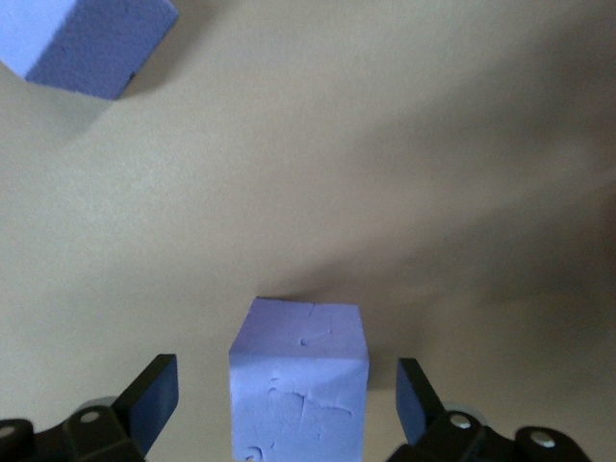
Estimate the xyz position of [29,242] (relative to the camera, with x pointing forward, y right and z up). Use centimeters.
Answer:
(22.2, -16.9, -0.4)

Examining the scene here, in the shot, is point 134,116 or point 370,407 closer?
point 134,116

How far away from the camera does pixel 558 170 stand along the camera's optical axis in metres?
0.191

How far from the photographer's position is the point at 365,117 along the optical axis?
192mm

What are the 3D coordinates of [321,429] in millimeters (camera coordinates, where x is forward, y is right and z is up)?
(169, 5, -89)

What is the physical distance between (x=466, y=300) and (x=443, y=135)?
0.093 metres

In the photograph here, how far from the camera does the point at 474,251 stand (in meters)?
0.204

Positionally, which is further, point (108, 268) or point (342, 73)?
point (108, 268)

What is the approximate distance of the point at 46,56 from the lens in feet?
0.462

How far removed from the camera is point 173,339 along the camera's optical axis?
23.0 centimetres

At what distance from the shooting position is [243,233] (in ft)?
0.692

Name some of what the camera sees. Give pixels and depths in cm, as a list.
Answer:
- purple block (301, 385): 16.5 cm

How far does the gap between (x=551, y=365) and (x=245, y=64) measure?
240 mm

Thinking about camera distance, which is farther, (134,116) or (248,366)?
(134,116)

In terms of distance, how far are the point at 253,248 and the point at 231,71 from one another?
95mm

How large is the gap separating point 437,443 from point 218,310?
156 millimetres

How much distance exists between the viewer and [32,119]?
20.4 centimetres

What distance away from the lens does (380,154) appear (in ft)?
0.642
